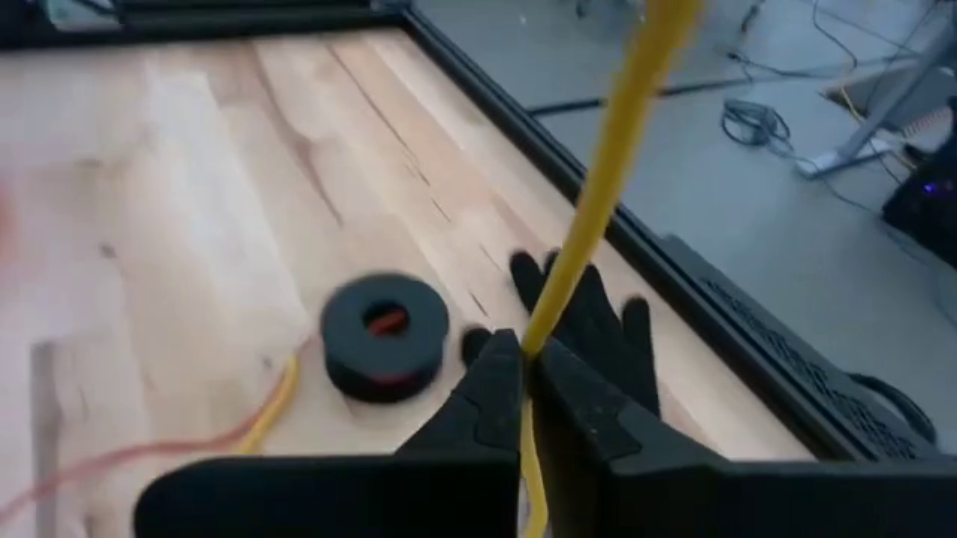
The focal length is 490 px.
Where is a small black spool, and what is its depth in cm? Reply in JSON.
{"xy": [383, 366], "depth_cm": 23.9}
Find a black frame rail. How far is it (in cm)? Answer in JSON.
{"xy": [848, 431], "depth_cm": 27.4}
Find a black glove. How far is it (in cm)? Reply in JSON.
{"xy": [609, 342], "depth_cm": 29.4}
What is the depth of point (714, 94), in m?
2.442
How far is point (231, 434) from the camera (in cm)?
23.6
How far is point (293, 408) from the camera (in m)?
0.250
